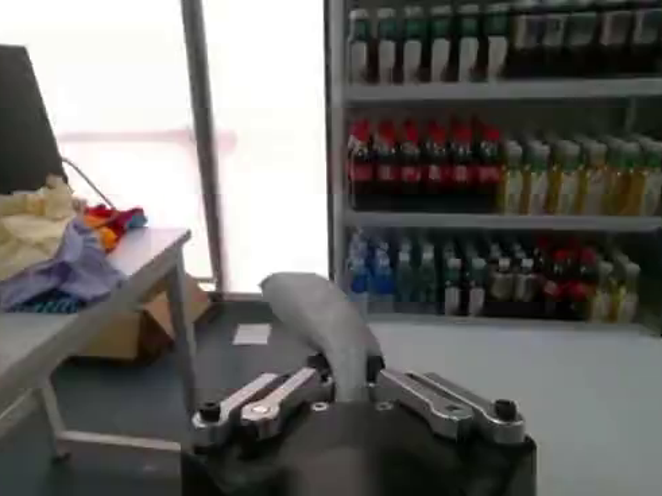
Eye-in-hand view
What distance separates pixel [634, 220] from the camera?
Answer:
around 1.24 m
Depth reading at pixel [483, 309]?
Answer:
around 1.40 m
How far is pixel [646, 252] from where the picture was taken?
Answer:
around 1.35 m
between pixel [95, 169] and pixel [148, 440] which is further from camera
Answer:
pixel [95, 169]
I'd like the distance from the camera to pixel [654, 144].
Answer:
around 1.23 m
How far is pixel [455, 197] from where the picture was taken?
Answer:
around 1.34 m
